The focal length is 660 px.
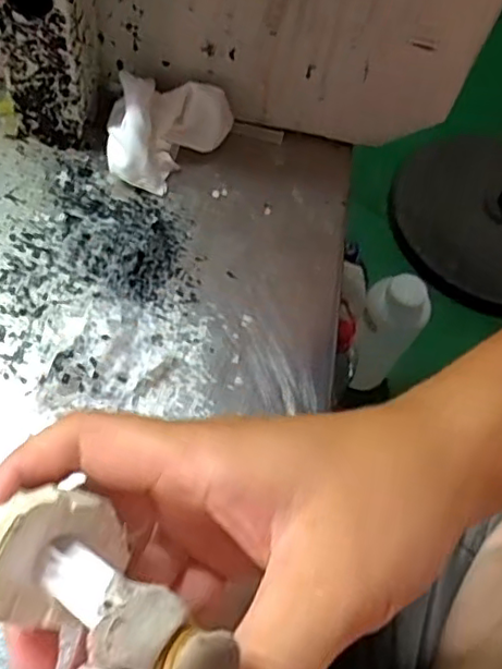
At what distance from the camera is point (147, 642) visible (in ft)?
0.499

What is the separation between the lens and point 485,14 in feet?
0.989

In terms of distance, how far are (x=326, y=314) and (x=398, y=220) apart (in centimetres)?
90.9

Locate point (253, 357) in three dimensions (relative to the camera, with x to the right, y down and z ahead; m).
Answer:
(0.001, 0.011, 0.322)

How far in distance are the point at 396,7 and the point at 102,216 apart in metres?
0.178

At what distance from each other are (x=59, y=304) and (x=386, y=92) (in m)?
0.206

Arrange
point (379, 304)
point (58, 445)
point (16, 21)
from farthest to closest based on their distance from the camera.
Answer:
point (379, 304)
point (16, 21)
point (58, 445)

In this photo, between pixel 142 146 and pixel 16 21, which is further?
pixel 142 146

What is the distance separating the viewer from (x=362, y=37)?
32.2cm

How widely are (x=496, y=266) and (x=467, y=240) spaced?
2.55 inches

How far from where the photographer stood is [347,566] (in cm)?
17.7

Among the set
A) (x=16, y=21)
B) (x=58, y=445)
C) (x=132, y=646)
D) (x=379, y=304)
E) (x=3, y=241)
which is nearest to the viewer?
(x=132, y=646)

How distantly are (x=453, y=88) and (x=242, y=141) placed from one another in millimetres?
117

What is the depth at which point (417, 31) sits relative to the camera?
314 millimetres

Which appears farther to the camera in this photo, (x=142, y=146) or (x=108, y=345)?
(x=142, y=146)

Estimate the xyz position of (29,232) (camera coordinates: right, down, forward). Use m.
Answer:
(-0.115, -0.053, 0.333)

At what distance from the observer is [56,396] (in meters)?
0.296

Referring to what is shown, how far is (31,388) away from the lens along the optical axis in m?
0.299

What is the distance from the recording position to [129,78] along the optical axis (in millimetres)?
341

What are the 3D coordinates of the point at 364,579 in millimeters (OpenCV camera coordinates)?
(28, 60, 176)

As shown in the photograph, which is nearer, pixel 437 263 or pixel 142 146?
pixel 142 146

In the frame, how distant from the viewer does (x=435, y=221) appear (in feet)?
3.891

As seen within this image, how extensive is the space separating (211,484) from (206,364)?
5.18 inches
